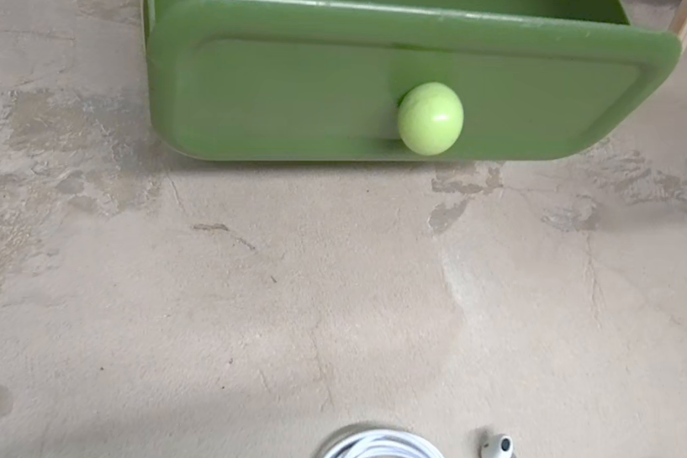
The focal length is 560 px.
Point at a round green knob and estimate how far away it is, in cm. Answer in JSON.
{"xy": [432, 109], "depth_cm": 19.6}
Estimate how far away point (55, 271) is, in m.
0.251
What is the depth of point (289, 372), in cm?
25.3
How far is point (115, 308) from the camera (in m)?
0.249
